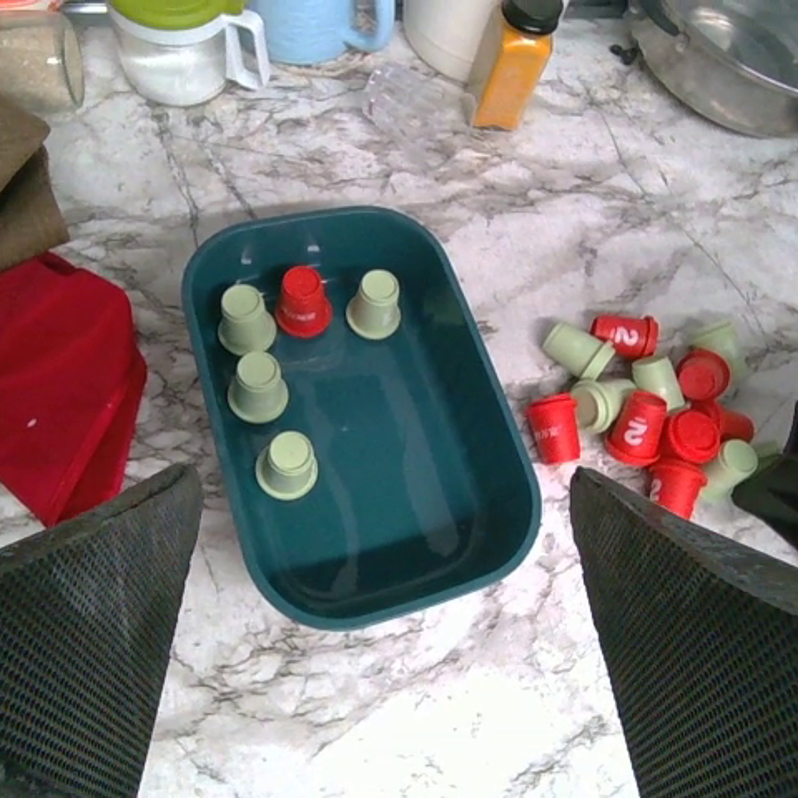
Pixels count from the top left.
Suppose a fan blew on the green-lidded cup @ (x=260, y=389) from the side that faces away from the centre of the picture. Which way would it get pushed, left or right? right
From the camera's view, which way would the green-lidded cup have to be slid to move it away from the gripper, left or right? left
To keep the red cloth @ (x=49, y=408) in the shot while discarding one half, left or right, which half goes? right
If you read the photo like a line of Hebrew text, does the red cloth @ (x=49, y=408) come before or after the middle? after
